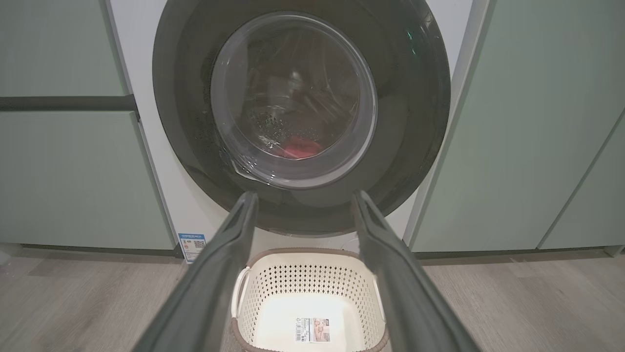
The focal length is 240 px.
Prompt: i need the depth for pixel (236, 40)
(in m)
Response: ~0.403m

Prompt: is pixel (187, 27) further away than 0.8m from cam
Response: no

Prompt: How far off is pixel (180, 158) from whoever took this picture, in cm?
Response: ~47.2cm

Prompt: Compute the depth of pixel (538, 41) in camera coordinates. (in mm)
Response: ~416mm

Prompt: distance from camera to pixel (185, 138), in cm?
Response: ~46.0cm

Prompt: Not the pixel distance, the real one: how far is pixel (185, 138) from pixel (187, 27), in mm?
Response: ~192mm

